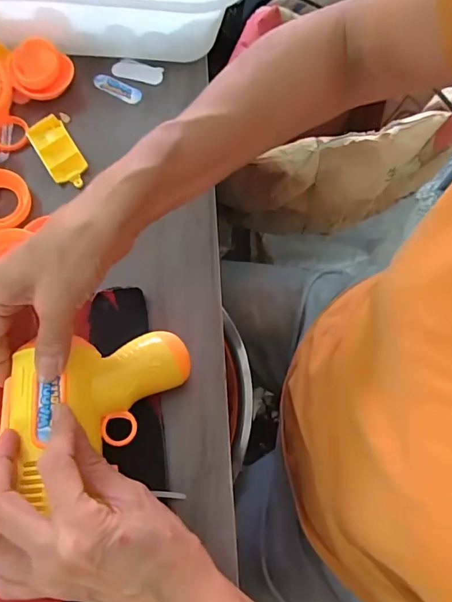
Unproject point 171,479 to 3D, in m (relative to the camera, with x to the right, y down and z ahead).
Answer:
(-0.039, 0.129, 0.308)

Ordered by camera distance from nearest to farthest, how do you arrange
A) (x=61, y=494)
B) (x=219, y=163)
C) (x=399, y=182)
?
1. (x=61, y=494)
2. (x=219, y=163)
3. (x=399, y=182)

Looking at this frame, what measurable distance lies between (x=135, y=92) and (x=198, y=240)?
166 mm

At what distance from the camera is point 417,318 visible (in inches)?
8.78

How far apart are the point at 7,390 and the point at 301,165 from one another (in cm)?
37.0

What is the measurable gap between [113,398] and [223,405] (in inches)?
3.29

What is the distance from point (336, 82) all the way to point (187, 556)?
29.8 cm

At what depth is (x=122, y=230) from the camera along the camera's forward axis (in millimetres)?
246

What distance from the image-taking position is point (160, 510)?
240 mm

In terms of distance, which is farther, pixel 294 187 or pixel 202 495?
pixel 294 187

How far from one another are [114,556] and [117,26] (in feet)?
1.352

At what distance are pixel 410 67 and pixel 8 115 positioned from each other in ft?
1.116

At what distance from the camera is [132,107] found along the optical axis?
0.430 m

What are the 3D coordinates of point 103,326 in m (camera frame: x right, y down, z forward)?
(-0.096, 0.021, 0.339)

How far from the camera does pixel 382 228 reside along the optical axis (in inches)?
29.24

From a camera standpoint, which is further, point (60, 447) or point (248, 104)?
point (248, 104)

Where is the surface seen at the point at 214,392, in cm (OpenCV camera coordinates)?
(-0.9, 7.1, 33.3)

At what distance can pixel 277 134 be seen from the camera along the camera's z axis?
0.976 feet

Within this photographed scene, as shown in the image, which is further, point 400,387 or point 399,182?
point 399,182

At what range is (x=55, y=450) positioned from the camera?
22.8 centimetres

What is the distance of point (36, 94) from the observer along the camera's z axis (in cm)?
40.9

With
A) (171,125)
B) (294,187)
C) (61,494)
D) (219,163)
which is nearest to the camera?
(61,494)

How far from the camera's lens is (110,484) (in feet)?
0.795
